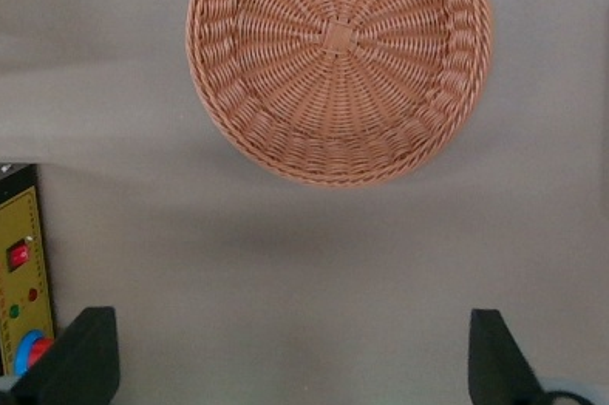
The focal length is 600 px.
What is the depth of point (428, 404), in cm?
71.7
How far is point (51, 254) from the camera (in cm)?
69.8
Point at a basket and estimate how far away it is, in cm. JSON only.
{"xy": [340, 28], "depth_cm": 61.3}
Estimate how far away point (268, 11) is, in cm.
61.4
